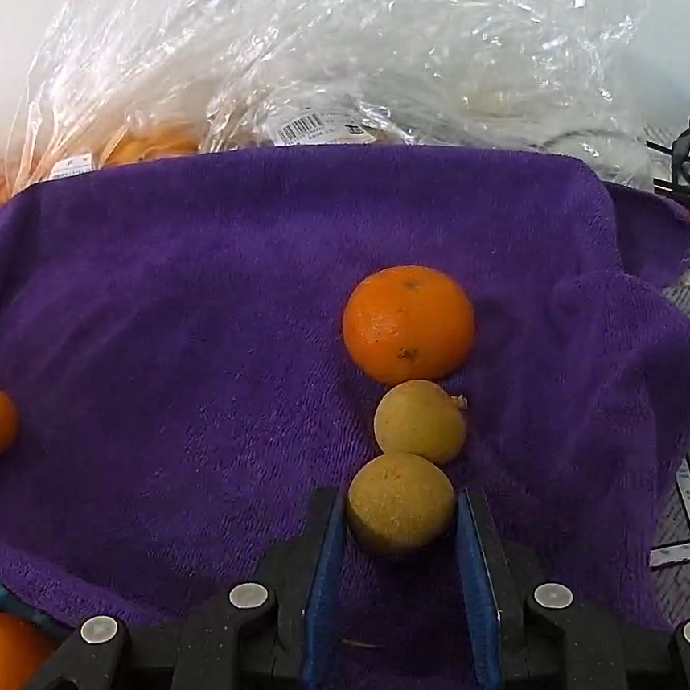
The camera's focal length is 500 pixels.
Does the orange at <406, 320> appear to the left or to the right of the towel at <156, 313> in the frame?
(1) right
(2) left
1
Which direction, right or left, gets the yellow round fruit at <397, 498> over to the towel at <156, 313>?
(1) left
(2) right
1
Taking the yellow round fruit at <397, 498> as the reference, is the towel at <156, 313> closer or farther from the camera's point of view?
(1) closer
(2) farther
2
With an aperture of 0.54in, is the gripper too narrow for the yellow round fruit at <397, 498>?
(1) Yes
(2) No
1
If someone slid the yellow round fruit at <397, 498> over to the towel at <156, 313>, would it travel up or down in the frame?
(1) up
(2) down
1
To get the yellow round fruit at <397, 498> onto the orange at <406, 320>, is the required image direction down or up?
(1) down
(2) up
2
